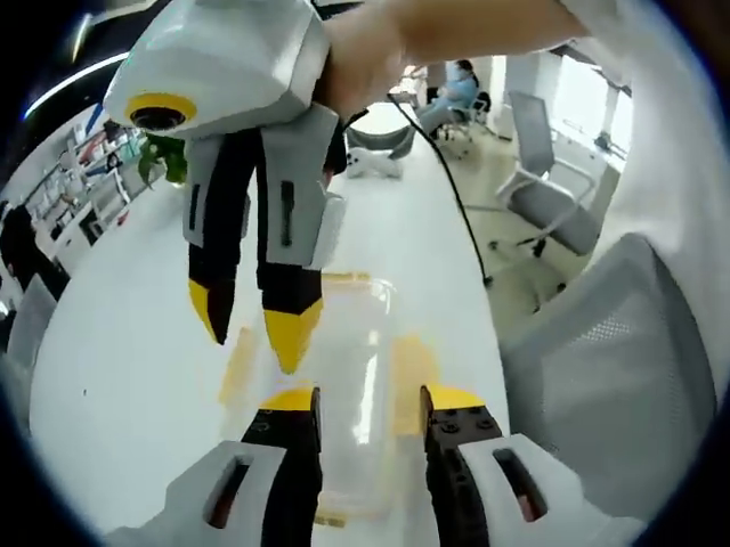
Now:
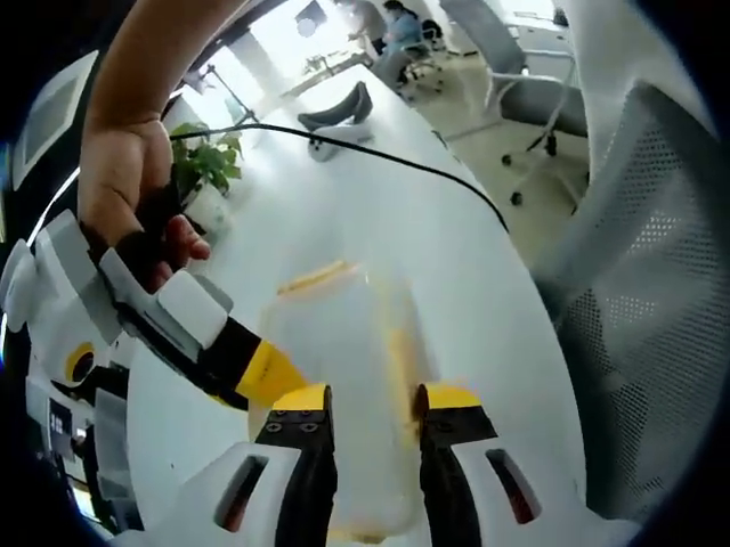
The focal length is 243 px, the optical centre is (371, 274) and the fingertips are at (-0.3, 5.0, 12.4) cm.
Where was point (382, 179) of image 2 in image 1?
[400, 216]
